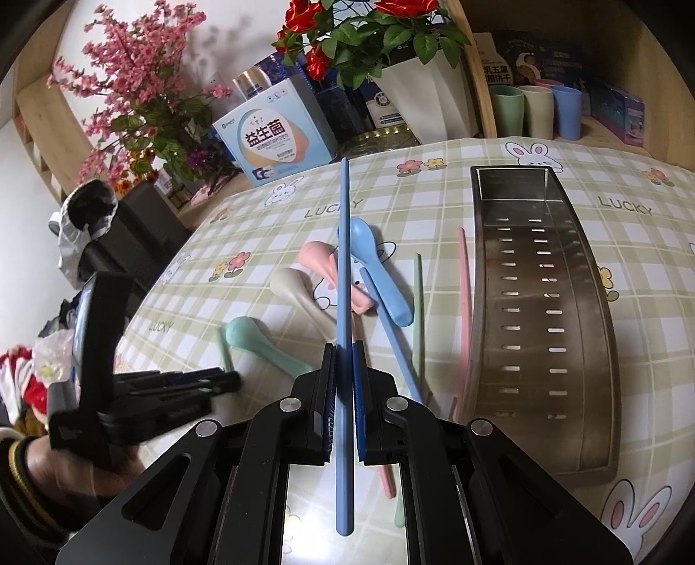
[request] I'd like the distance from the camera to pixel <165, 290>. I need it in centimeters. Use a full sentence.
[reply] The distance from the camera to pixel <165, 290> is 45.8 cm.
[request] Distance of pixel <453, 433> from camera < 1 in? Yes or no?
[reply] No.
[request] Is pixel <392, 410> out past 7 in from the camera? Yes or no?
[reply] No.
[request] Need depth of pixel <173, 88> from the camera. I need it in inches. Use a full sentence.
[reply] Measured from the camera, pixel <173, 88> is 24.0 in away.
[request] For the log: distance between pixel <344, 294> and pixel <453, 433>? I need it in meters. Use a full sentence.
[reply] The Euclidean distance from pixel <344, 294> to pixel <453, 433> measures 0.093 m.
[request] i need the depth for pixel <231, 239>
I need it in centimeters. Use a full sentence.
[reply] The range from the camera to pixel <231, 239> is 45.8 cm.
